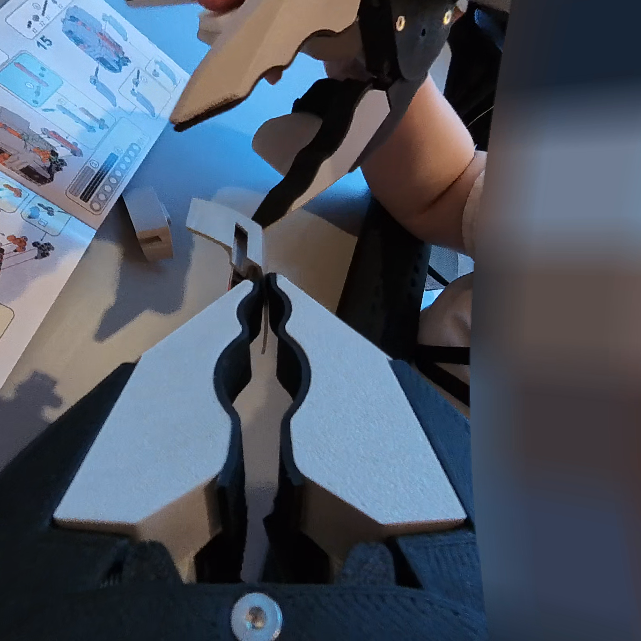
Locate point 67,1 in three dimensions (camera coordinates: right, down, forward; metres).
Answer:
(-0.192, -0.241, 0.304)

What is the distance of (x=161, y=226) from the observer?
0.296m

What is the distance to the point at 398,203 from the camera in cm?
46.6

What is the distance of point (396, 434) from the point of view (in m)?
0.081

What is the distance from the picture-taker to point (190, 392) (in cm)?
8.5

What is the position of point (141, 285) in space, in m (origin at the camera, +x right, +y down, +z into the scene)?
(-0.129, -0.026, 0.296)

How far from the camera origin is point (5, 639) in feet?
0.148

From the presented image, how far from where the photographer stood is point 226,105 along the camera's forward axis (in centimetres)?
15.7

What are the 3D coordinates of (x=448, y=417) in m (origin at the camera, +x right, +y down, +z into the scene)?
(0.023, 0.018, 0.085)

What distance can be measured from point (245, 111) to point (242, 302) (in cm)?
36.0

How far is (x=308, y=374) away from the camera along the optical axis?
0.303 ft

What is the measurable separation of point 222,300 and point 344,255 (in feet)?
1.160

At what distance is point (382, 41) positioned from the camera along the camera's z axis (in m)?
0.209

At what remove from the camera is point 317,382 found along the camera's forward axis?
0.091 m
